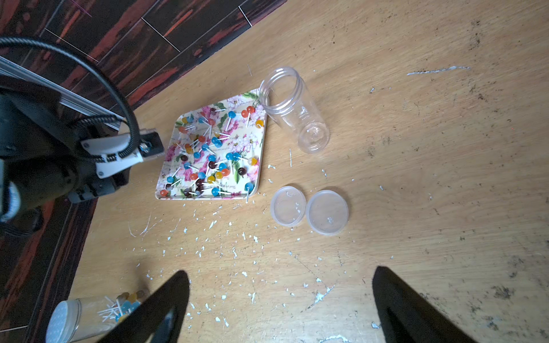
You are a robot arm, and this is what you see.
gripper to the lid at pixel (326,206): go left or go right?
Right.

gripper to the flowered tray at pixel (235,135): go left or go right?
Left.

how far forward along the gripper's axis is the lid at pixel (326,206) relative to the finger tips
Round it. Write numbers in words.
Fifteen centimetres.

Give me the depth of the flowered tray. Round it. Write numbers in words.
Forty centimetres.

